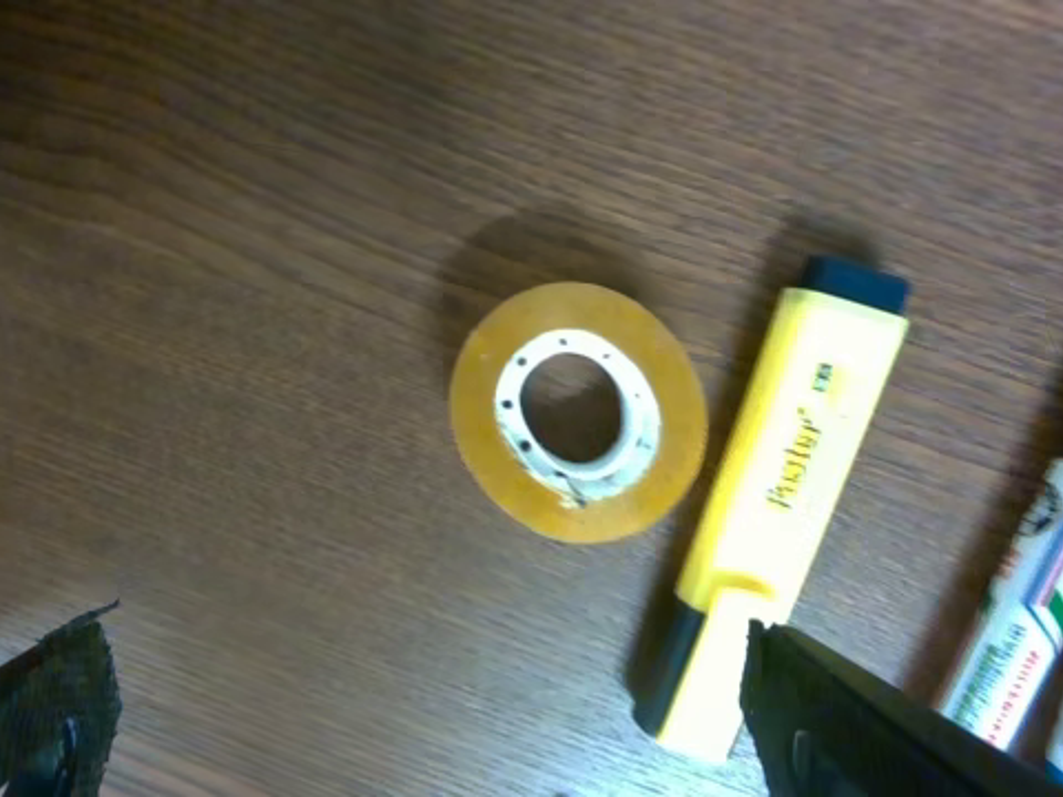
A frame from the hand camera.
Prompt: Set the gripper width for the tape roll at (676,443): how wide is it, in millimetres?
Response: Approximately 59 millimetres.

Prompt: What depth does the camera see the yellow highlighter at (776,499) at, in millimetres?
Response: Its depth is about 159 millimetres.

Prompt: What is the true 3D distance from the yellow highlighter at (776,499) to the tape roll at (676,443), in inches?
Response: It comes to 1.1 inches.

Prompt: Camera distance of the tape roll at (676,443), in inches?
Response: 6.1 inches or so.

